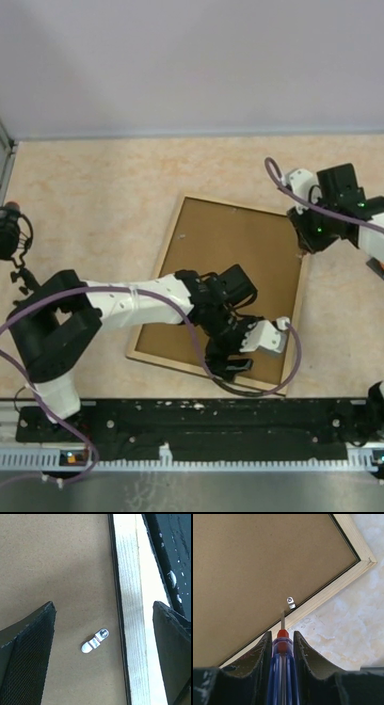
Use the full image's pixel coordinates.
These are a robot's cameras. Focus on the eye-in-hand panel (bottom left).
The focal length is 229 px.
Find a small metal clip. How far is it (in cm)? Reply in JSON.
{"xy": [94, 641], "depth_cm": 17.1}
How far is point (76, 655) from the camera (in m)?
0.171
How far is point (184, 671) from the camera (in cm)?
9.2
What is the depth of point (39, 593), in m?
0.152
